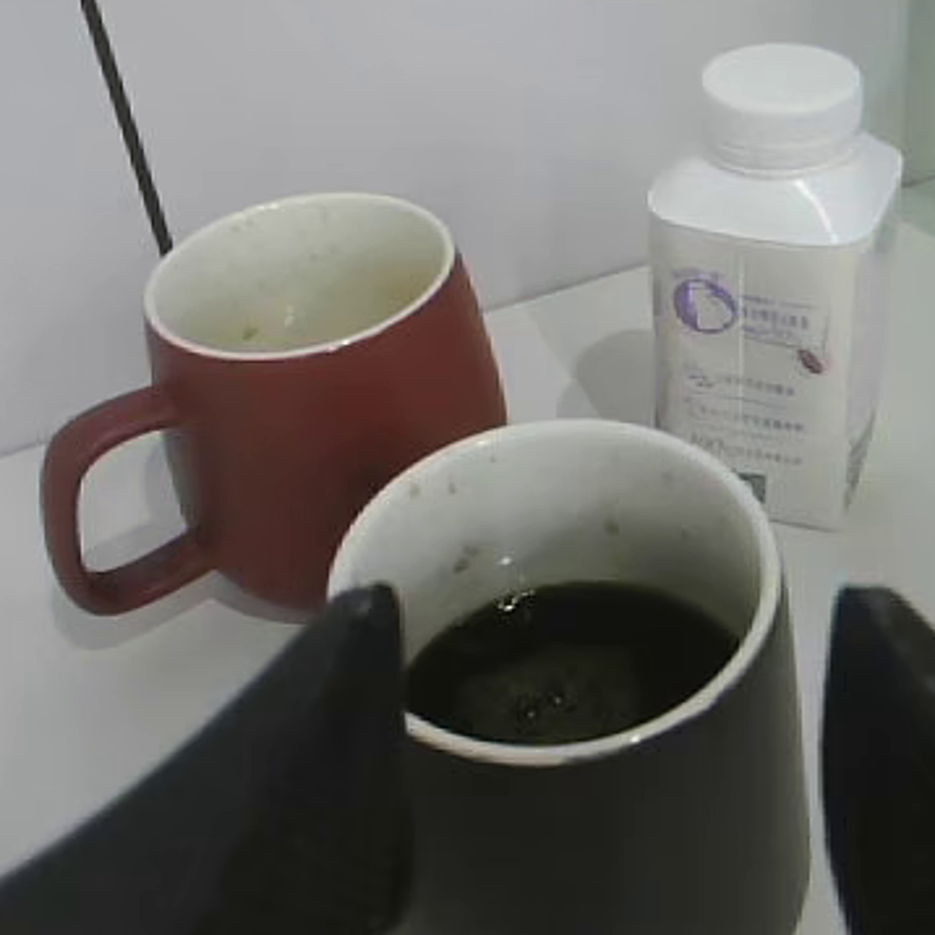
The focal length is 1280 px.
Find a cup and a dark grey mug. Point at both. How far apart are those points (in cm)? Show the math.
Cup: at (301, 312), depth ≈ 36.1 cm
Dark grey mug: at (625, 868), depth ≈ 20.8 cm
Gap across the image ≈ 12.5 cm
Depth gap = 36.1 - 20.8 = 15.3 cm
Total distance = sqrt(gap across the image^2 + depth gap^2) = sqrt(12.5^2 + 15.3^2) = 19.8 cm
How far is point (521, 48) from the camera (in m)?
0.408
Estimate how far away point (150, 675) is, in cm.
32.4
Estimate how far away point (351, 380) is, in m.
0.298
